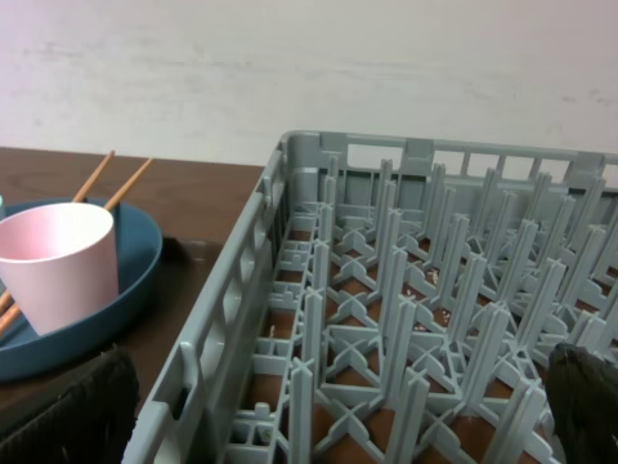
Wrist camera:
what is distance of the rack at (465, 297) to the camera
29.7 cm

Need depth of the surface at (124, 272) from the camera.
38.0 cm

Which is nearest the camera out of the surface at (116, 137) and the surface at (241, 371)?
the surface at (241, 371)

